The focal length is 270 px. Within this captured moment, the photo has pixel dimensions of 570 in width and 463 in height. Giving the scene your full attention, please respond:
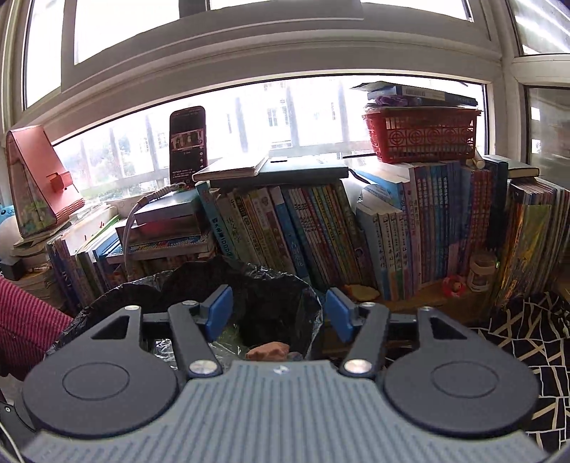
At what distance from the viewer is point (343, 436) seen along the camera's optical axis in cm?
3.5

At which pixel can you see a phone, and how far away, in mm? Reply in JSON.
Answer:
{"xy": [188, 144], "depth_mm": 474}

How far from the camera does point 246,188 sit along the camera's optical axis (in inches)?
15.91

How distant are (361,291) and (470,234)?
236 millimetres

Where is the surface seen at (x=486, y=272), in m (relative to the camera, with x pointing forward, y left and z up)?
(0.368, -0.364, -0.080)

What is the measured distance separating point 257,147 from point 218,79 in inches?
7.58

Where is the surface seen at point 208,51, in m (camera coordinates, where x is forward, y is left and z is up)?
(0.400, 0.137, 0.329)

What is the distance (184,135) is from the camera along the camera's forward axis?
0.474 m

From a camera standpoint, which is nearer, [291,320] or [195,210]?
[291,320]

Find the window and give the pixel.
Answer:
(249, 118)

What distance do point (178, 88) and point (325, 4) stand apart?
32.5cm

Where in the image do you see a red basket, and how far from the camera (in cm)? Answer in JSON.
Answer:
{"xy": [422, 134], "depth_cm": 36.3}

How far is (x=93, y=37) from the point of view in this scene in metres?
0.372

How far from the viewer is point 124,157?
1.919 ft

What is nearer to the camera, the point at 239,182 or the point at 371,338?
the point at 371,338

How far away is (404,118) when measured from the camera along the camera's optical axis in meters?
0.357

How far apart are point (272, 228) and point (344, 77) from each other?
1.254 ft

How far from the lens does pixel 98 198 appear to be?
61.8 cm

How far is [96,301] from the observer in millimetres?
259
